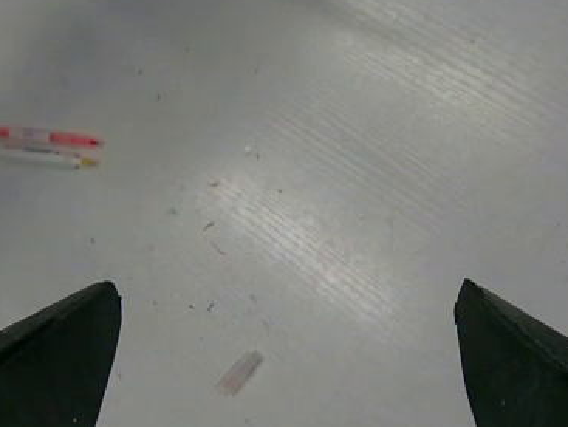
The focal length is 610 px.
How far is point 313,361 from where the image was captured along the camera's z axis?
35.3cm

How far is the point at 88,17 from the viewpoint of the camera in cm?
45.6

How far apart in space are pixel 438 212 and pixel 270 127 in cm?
11.7

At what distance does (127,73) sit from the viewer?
0.434 metres

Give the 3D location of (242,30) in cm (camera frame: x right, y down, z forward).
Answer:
(-2.6, -11.5, 38.5)

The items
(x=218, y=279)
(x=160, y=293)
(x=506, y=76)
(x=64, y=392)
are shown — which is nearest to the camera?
(x=64, y=392)

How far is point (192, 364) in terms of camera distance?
1.311ft

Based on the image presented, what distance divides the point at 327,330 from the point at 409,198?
89 millimetres

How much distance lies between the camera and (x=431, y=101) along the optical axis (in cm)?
32.1

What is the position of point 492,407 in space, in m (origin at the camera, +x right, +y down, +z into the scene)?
(0.041, 0.038, 0.116)

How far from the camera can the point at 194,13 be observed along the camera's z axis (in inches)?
15.93

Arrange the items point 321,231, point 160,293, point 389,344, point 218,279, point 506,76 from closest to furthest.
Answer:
point 506,76, point 389,344, point 321,231, point 218,279, point 160,293

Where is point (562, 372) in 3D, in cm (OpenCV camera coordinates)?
(4.1, 2.3, 8.7)

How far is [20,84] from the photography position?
494 millimetres

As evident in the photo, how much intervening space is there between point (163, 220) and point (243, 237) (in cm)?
6.7

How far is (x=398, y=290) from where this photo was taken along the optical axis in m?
0.328

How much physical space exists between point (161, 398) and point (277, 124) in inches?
7.88

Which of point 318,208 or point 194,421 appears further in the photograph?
point 194,421

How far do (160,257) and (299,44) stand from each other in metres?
0.168

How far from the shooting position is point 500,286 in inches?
11.82

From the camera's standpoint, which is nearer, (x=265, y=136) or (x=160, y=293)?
(x=265, y=136)

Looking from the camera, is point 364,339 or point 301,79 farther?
point 301,79

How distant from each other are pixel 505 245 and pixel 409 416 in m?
0.106
